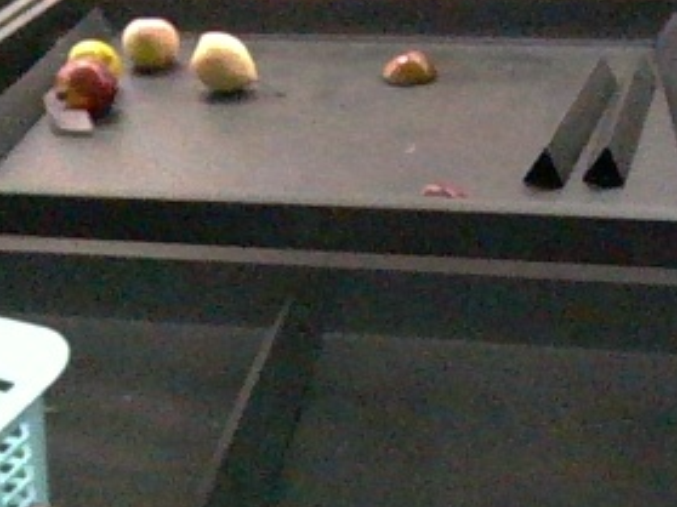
Does the surface at (282, 479) lie farther from the camera than the surface at (268, 98)? Yes or no?
Answer: no
Is the surface at (260, 49) or is the surface at (612, 183) the farther one from the camera?
Answer: surface at (260, 49)
I want the one farther from the camera, the surface at (484, 445) or the surface at (139, 10).
Answer: surface at (139, 10)
